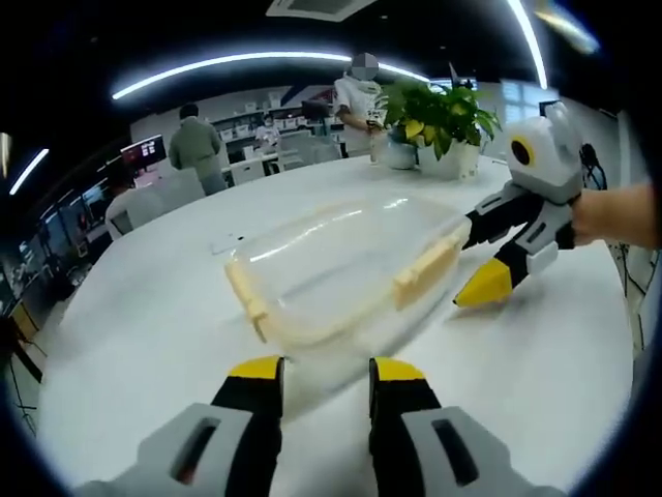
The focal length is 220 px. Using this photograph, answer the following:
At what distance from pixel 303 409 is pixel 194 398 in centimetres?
8.6

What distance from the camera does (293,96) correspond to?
15.058 ft

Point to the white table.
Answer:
(134, 321)

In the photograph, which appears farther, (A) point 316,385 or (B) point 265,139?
(B) point 265,139

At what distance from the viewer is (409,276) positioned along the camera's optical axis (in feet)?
0.35

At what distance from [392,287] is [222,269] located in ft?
0.78

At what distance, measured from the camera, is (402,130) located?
1.853 ft

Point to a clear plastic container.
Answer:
[331, 264]

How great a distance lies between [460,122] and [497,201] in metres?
0.42

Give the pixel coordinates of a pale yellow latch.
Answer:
[248,295]

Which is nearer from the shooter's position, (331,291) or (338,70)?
(331,291)

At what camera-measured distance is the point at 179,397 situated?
11.5 cm

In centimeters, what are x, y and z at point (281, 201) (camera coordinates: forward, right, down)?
(50.1, -10.8, -13.1)

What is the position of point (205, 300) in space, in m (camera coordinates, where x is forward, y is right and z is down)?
(0.217, -0.139, 0.050)

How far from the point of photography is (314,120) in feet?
11.92

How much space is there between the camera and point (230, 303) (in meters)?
0.21

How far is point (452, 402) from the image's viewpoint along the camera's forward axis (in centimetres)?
9.7

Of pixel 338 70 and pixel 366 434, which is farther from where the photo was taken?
pixel 338 70

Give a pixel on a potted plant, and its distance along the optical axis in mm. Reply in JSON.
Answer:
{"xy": [434, 124], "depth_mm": 435}

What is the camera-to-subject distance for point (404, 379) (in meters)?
0.08

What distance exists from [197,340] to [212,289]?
78 millimetres
